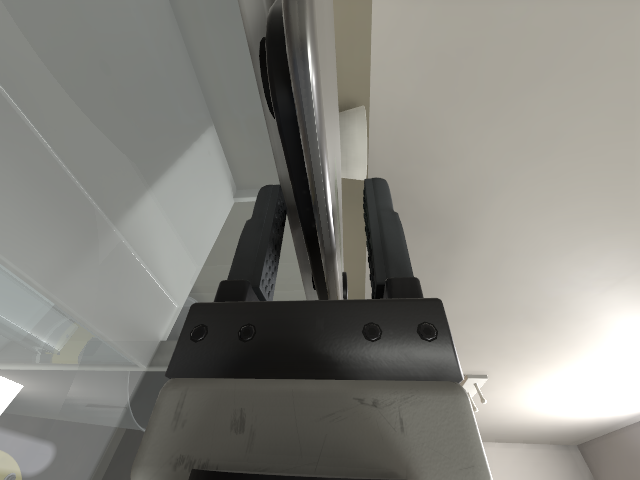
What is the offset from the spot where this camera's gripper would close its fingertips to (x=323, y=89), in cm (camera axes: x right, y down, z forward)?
(-0.1, -1.1, -7.1)

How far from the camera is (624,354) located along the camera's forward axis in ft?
3.367

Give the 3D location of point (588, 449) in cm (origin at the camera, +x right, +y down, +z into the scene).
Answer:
(191.7, 149.5, 189.7)

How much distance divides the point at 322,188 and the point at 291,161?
1.5 cm

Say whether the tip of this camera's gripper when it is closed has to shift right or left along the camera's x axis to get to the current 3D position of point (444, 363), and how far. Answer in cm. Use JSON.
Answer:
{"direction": "right", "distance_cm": 2.6}

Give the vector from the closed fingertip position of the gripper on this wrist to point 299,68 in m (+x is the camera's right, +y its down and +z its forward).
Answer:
(-0.005, -0.010, -0.079)

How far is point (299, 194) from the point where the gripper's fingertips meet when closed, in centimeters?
4.2

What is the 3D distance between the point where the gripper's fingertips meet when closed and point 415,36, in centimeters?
41.9

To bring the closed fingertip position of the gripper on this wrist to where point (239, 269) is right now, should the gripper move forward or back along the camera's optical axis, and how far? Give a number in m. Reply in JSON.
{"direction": "back", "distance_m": 0.035}

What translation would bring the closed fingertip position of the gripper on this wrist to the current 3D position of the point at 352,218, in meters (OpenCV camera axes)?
(0.077, -0.030, 0.513)

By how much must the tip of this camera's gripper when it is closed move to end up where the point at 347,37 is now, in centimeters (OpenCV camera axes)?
(4.0, -28.7, 27.7)

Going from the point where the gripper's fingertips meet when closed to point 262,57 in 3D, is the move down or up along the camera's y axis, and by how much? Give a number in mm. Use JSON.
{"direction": "up", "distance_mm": 28}

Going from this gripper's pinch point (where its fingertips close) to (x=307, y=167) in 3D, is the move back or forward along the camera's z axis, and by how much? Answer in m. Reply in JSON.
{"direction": "back", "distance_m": 0.062}

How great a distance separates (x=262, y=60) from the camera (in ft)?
0.237

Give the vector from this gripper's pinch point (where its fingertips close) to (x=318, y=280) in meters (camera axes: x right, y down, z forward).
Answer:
(-0.002, 0.042, 0.002)

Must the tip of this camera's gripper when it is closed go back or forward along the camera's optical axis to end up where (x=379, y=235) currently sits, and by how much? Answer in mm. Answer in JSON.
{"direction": "back", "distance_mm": 31}

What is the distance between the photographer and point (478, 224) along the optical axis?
2.085 ft

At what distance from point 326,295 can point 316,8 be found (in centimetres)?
11.8

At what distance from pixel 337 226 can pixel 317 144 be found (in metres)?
0.050

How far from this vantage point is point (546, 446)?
2010 millimetres
